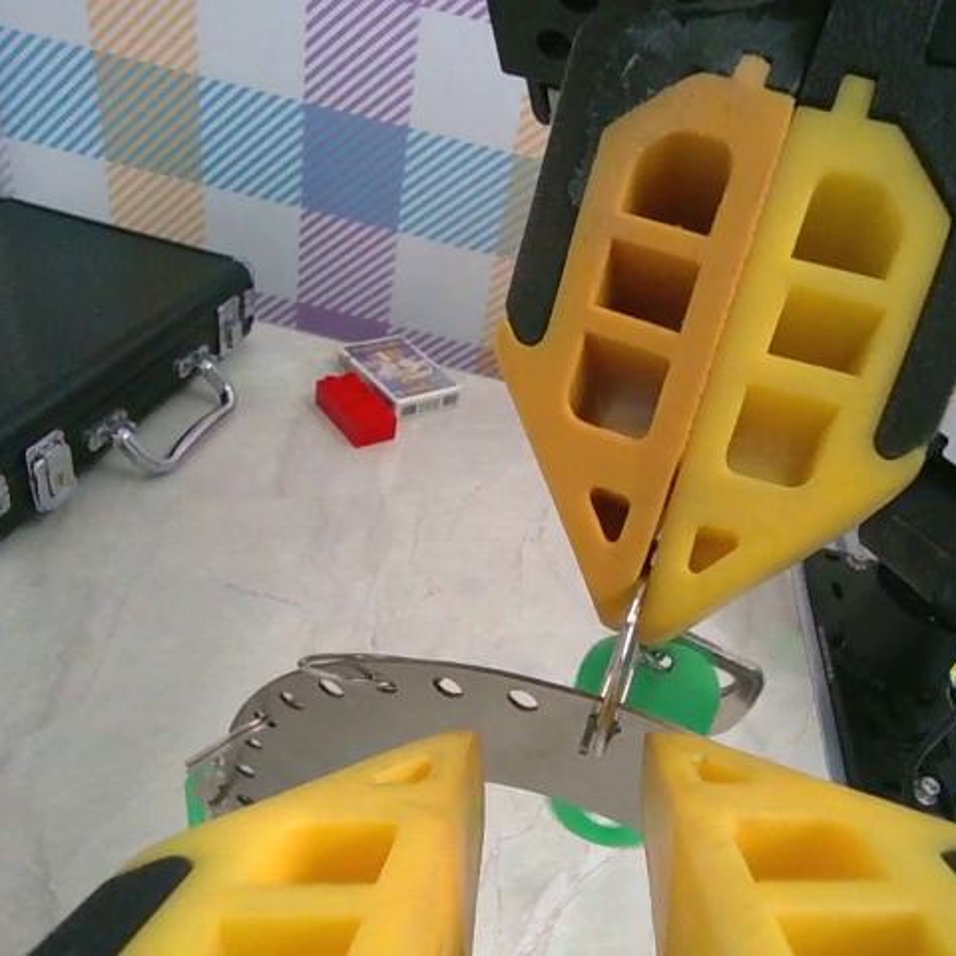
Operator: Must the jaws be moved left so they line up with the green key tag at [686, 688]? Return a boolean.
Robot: false
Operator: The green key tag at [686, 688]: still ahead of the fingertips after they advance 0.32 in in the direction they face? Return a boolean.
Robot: true
